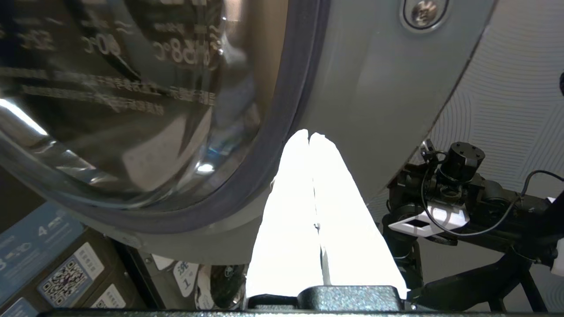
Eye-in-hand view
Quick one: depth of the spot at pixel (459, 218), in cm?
52.8 cm
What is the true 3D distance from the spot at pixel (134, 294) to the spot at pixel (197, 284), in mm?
220 mm
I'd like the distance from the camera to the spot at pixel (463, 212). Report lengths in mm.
529 mm
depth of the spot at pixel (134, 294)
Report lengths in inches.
27.9 in
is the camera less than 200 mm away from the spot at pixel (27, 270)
no
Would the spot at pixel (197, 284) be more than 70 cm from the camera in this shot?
yes
